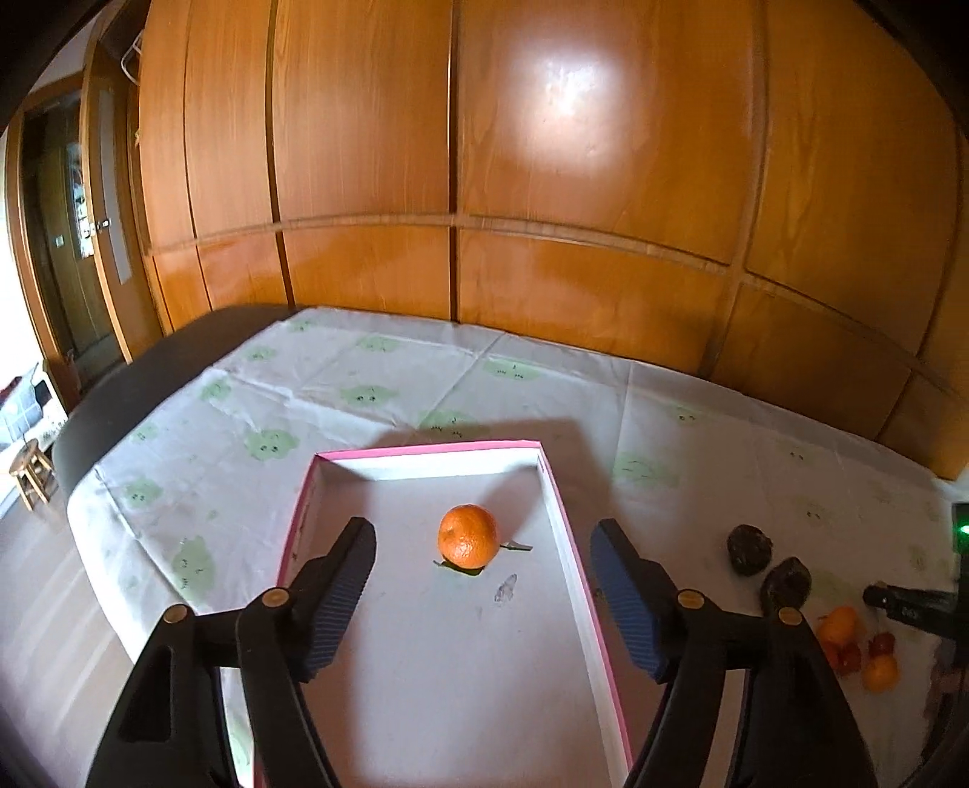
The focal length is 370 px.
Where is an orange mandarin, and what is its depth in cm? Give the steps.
Pixel: (468, 535)
Opposite edges: (462, 504), (489, 563)
Apparent size = √((489 - 462)² + (563 - 504)²) = 65 px
Real size ≈ 4.1 cm
Distance = focal length · real size / apparent size = 370 · 4.1 / 65 = 23.3 cm
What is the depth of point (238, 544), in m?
0.240
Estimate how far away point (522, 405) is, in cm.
38.1
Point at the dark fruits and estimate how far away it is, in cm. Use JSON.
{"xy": [750, 549], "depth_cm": 22.0}
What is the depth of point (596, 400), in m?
0.391
